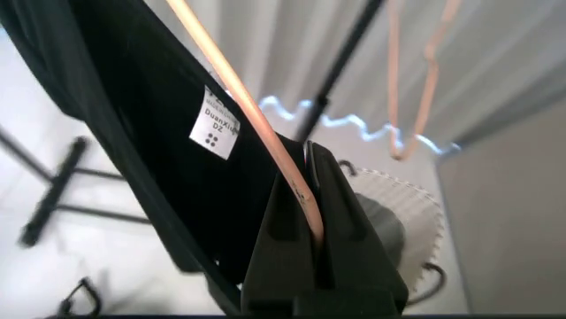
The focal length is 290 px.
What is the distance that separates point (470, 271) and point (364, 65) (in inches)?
37.28

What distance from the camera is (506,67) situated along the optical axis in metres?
1.01

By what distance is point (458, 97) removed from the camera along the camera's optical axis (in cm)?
116.3

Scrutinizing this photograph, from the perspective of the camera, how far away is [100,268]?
89.7cm

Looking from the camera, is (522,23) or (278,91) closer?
(522,23)

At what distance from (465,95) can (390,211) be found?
63.7cm

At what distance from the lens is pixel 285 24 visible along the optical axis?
970mm

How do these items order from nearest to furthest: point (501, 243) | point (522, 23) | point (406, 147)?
point (522, 23), point (501, 243), point (406, 147)

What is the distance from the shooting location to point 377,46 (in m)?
1.02

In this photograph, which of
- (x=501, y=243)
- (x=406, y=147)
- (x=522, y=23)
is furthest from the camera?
(x=406, y=147)

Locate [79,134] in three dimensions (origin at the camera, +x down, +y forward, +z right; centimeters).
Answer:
(-9.1, 108.3, -76.3)

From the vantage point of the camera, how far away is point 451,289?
1135 mm

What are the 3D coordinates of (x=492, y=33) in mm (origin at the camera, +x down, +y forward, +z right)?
(-406, 912, 699)

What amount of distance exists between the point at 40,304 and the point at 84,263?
0.470 ft

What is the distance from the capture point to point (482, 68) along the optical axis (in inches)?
40.48

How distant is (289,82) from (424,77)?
0.53 metres

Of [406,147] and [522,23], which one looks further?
[406,147]

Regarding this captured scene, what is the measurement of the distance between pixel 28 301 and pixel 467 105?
67.07 inches

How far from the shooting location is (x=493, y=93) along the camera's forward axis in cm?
112.2

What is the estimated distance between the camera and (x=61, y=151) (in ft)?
3.40

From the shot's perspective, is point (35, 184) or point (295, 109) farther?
point (295, 109)

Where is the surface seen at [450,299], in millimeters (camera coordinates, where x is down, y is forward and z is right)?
(566, 1112, 687)

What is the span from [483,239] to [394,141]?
1.823ft
